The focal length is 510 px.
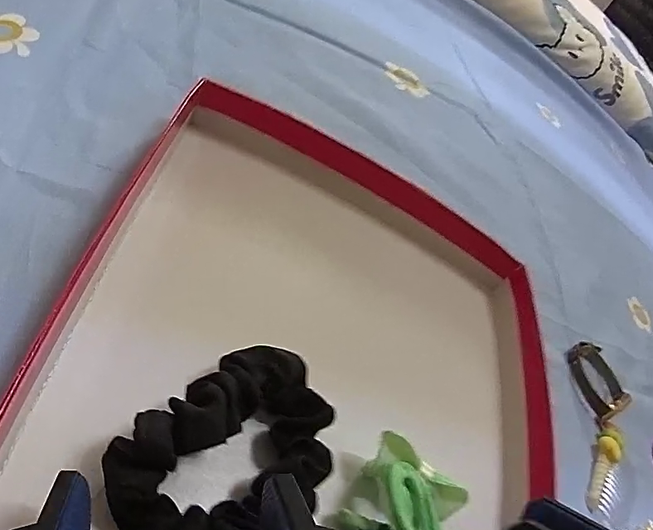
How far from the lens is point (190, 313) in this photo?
183mm

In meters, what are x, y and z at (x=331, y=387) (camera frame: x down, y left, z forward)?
(0.048, -0.003, 0.198)

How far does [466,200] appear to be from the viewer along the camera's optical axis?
356 millimetres

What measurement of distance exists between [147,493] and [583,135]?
827 millimetres

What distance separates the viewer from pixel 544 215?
430 millimetres

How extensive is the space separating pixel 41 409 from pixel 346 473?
0.111 meters

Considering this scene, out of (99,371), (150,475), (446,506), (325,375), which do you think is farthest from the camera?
(325,375)

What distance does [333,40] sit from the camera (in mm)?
402

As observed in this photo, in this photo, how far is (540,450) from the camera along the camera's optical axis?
0.718 ft

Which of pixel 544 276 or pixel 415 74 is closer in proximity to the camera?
pixel 544 276

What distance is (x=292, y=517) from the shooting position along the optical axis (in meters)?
0.092

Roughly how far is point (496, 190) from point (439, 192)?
0.274ft

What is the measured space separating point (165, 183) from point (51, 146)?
0.053 metres

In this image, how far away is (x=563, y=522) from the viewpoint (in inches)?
6.25

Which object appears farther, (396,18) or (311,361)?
(396,18)

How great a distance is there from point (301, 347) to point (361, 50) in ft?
1.023

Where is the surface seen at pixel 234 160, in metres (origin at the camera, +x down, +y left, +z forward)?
(-0.053, 0.043, 0.249)

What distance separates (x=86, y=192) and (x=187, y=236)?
4.6 centimetres

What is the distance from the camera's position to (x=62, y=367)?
0.143 m

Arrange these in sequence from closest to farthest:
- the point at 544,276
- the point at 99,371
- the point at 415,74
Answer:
the point at 99,371 < the point at 544,276 < the point at 415,74

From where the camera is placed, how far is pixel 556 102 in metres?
0.749

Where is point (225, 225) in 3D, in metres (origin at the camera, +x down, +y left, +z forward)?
(-0.017, 0.043, 0.220)
